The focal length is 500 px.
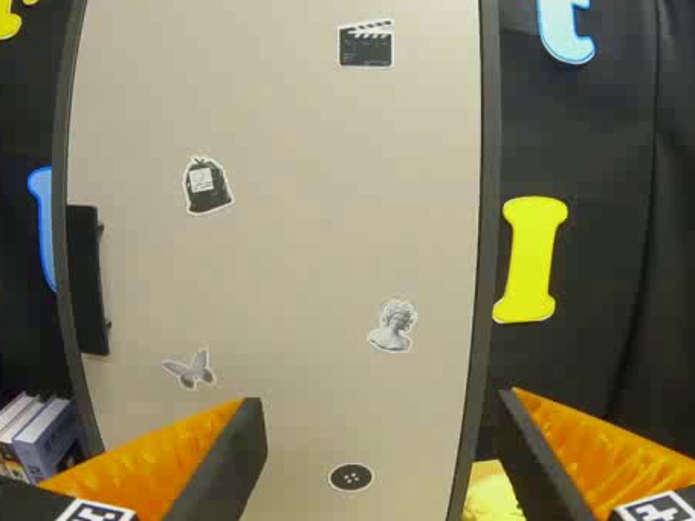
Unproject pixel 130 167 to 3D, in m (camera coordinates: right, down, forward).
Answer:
(-0.181, -0.083, 0.383)

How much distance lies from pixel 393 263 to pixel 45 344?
2.436 ft

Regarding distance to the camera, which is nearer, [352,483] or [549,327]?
[352,483]

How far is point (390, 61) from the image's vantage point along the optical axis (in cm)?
37.0

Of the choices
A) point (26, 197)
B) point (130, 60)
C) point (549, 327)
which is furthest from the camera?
point (549, 327)

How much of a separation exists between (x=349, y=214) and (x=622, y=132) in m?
0.889

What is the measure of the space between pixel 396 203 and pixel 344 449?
0.262m

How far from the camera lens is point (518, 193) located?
3.217 ft

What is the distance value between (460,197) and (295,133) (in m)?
0.145

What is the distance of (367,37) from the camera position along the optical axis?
0.366m

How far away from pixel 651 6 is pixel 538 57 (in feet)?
1.295

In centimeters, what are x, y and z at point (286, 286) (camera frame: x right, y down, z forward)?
(-5.0, 2.5, 40.8)

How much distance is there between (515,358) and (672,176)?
1.970 ft

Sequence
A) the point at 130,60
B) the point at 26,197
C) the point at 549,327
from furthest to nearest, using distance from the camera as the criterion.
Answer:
the point at 549,327 → the point at 26,197 → the point at 130,60

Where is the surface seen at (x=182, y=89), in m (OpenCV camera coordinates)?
(-0.137, -0.155, 0.371)

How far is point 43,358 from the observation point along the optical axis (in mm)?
804

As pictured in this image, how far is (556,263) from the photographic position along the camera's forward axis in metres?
1.018

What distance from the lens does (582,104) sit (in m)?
0.955

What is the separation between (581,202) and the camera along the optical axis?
39.26 inches

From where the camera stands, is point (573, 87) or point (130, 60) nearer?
point (130, 60)

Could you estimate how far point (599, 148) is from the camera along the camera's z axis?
3.205ft

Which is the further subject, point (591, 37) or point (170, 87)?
point (591, 37)

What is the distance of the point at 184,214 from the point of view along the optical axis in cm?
39.3
